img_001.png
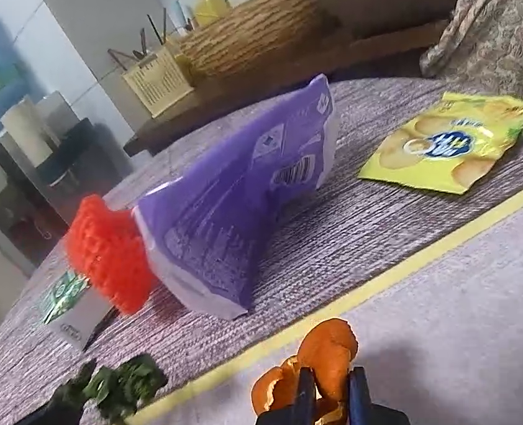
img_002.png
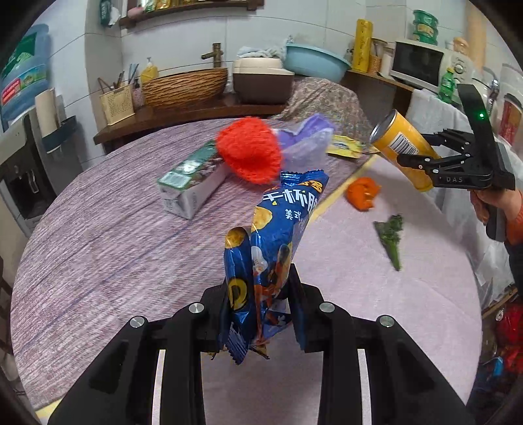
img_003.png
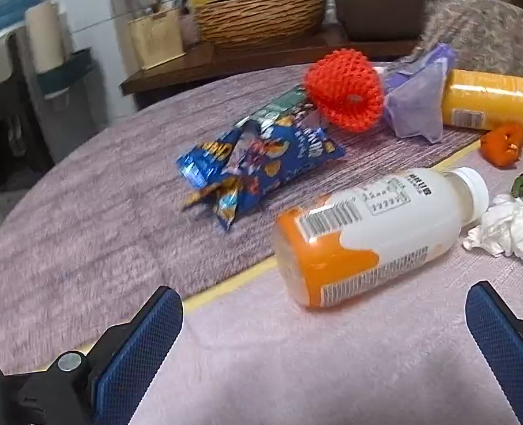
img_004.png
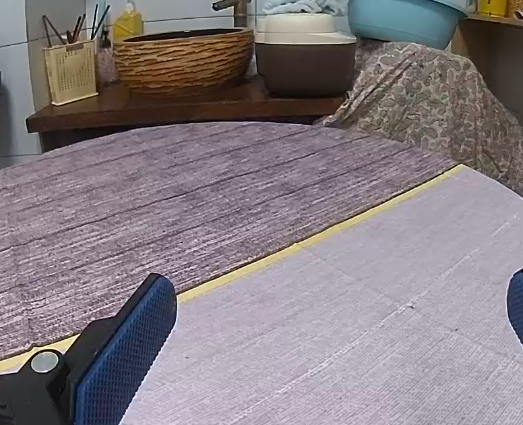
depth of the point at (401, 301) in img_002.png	163 mm
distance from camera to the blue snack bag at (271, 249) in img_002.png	86 mm
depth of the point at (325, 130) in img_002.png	218 mm
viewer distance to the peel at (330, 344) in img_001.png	125 mm
